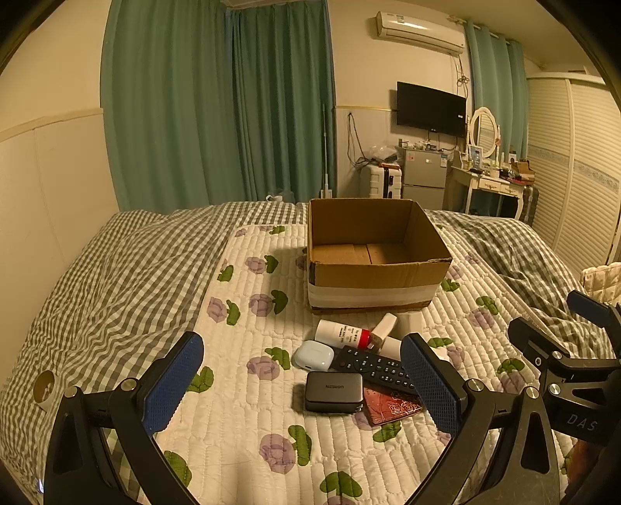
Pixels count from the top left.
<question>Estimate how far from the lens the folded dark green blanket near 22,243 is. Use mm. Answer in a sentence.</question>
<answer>The camera can't see the folded dark green blanket from here.</answer>
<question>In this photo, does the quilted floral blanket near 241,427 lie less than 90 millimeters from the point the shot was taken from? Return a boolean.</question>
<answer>False</answer>
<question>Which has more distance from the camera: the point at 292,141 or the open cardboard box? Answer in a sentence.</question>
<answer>The farther one is the point at 292,141.</answer>
